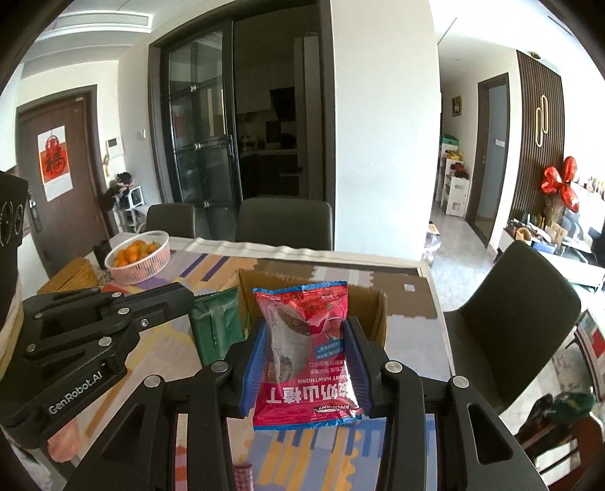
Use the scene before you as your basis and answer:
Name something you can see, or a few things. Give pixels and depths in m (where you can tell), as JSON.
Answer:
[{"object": "white plastic mesh basket", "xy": [138, 261]}, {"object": "red crinkly plastic snack packet", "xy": [304, 355], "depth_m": 0.106}]

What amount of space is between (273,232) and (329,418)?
2.527 feet

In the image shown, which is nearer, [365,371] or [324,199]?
[365,371]

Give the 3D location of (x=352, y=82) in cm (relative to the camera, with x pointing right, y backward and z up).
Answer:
(25.4, -97.0, 95.6)

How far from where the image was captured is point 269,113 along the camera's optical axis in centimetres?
305.3

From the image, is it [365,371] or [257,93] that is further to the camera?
[257,93]

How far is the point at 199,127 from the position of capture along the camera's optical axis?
57.11 inches

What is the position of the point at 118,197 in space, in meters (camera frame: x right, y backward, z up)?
(-1.764, -1.612, 0.590)

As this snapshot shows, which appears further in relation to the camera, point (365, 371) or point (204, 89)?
point (204, 89)

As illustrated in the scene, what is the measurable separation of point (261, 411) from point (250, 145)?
3947 millimetres

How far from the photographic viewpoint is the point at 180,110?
139.4cm

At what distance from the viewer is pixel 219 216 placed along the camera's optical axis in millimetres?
1843

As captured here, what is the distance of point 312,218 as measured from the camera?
2.605 feet

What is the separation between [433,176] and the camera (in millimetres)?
1123

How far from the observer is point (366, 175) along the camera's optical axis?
123.6cm

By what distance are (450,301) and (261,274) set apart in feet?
5.391

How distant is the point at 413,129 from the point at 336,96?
45.4 centimetres

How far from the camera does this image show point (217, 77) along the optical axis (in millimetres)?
1196
